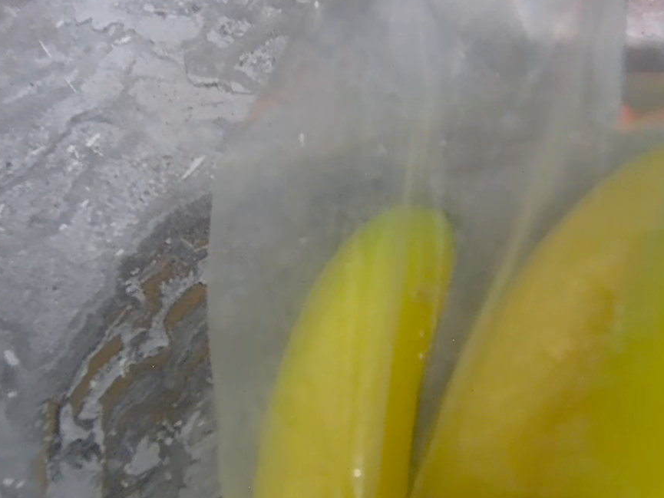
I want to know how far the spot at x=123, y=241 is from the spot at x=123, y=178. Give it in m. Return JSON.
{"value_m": 0.015}
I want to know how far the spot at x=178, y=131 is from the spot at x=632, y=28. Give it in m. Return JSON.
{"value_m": 0.145}
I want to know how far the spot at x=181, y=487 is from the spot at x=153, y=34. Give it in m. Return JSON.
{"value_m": 0.108}
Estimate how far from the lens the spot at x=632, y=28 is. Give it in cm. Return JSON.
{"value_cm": 17.4}
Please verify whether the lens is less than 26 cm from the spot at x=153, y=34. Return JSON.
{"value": true}
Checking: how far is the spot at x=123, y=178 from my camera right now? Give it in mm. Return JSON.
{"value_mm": 131}
